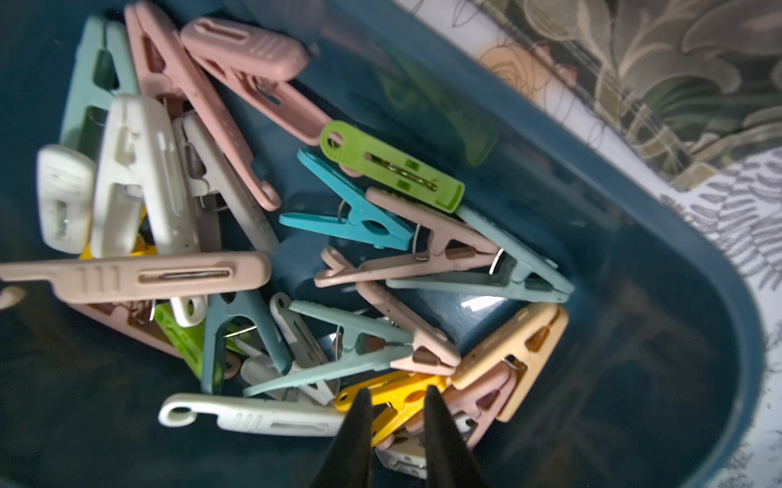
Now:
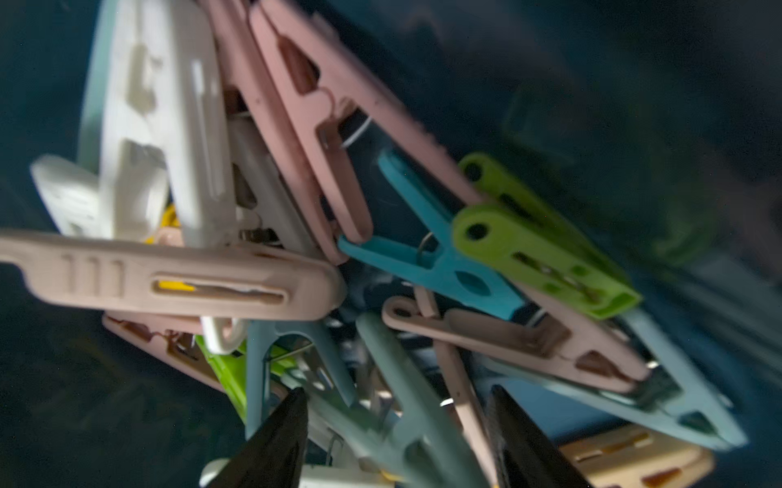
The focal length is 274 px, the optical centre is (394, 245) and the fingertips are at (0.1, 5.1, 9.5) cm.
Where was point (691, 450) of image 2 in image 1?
[549, 309]
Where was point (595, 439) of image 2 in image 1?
[496, 330]
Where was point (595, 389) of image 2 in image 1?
[466, 274]
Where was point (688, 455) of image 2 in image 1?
[548, 314]
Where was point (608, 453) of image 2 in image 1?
[502, 334]
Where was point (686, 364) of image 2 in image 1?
[510, 239]
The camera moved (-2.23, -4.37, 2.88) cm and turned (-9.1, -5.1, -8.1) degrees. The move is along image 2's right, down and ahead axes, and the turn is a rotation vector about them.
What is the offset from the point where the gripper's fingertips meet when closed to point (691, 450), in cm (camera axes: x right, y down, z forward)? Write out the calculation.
In image 1: (549, 309)
Lens distortion: small
Corrected for the turn = (549, 309) rotated by (9.1, 5.1, 8.1) degrees = (569, 290)
Shift in y = 290 - 450 = -160 px
Pixels from centre = 290 - 245 = 45 px
Depth = (focal length * move down - pixels from centre * move ahead) / shift = (274 * (-4.37) - 45 * 2.88) / (-160) = (-1197.38 - 129.6) / (-160) = -1326.98 / (-160) = 8.3 cm
Right of the camera ~ 9.1 cm
Down from the camera ~ 5.8 cm
Offset = (right, down, depth) - fingertips = (9.1, 5.8, 8.3) - (0.1, 5.1, 9.5) = (9.0, 0.7, -1.2) cm
If I closed now, would that point be between the fingertips? no
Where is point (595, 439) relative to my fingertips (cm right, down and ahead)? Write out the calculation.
In image 1: (496, 330)
Lens distortion: small
Corrected for the turn = (496, 330) rotated by (9.1, 5.1, 8.1) degrees = (510, 301)
Shift in y = 301 - 439 = -138 px
Pixels from centre = 301 - 245 = 56 px
Depth = (focal length * move down - pixels from centre * move ahead) / shift = (274 * (-4.37) - 56 * 2.88) / (-138) = (-1197.38 - 161.28) / (-138) = -1358.66 / (-138) = 9.8 cm
Right of the camera ~ 7.2 cm
Down from the camera ~ 6.5 cm
Offset = (right, down, depth) - fingertips = (7.2, 6.5, 9.8) - (0.1, 5.1, 9.5) = (7.1, 1.4, 0.3) cm
If I closed now, would that point be between the fingertips? no
